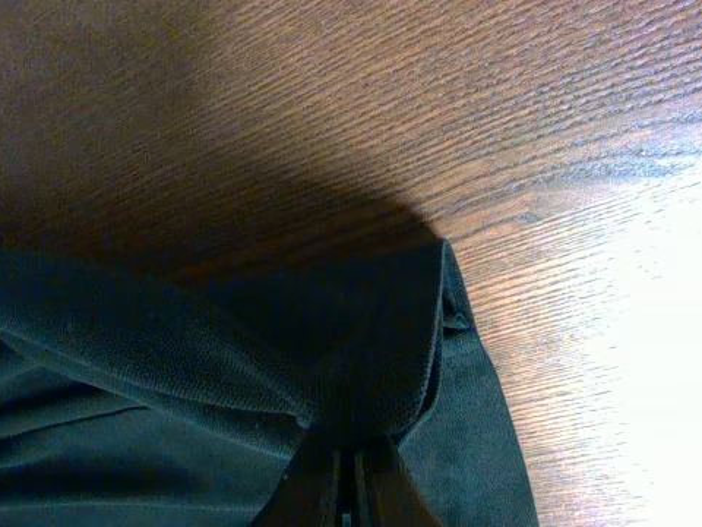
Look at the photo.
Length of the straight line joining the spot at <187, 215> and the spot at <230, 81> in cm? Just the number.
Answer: 5.6
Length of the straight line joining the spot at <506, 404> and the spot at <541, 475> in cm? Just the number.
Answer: 4.1
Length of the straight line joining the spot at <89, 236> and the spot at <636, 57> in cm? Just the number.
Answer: 21.7
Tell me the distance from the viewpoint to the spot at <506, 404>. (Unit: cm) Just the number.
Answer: 19.5
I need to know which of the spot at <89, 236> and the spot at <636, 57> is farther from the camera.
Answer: spot at <89, 236>
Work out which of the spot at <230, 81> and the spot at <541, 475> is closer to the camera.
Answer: spot at <230, 81>
